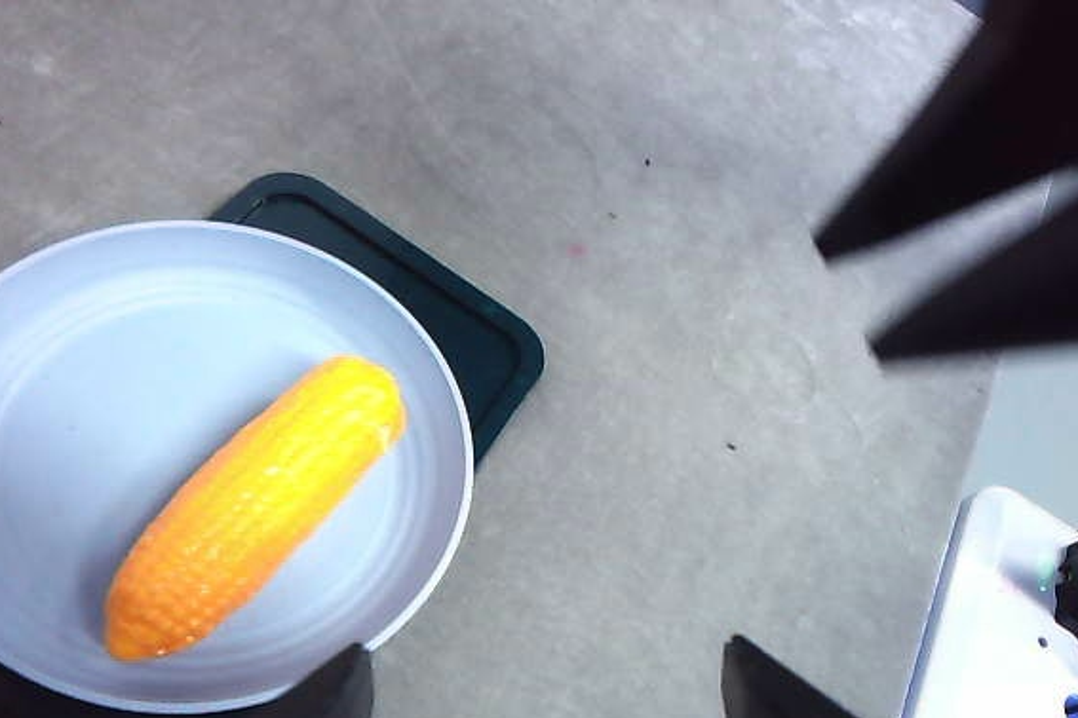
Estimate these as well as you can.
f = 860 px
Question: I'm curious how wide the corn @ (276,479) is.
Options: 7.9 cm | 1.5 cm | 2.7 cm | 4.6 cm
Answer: 4.6 cm

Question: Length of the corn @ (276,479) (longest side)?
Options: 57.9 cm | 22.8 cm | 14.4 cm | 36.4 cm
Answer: 14.4 cm

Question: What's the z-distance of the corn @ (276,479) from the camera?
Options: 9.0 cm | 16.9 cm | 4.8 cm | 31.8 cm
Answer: 31.8 cm

